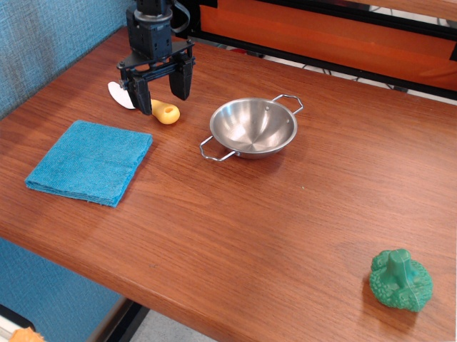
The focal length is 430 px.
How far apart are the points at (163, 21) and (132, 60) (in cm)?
5.5
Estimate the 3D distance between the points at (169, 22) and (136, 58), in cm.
5.4
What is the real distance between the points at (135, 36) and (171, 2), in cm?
6.0
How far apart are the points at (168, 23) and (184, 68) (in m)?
0.059
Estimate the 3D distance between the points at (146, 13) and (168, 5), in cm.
2.6
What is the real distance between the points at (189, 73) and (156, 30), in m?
0.073
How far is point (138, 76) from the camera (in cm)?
47.3
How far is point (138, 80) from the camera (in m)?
0.471
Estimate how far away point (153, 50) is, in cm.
46.8
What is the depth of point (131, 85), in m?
0.479
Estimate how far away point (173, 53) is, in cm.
48.9
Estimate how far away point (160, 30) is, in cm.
46.1
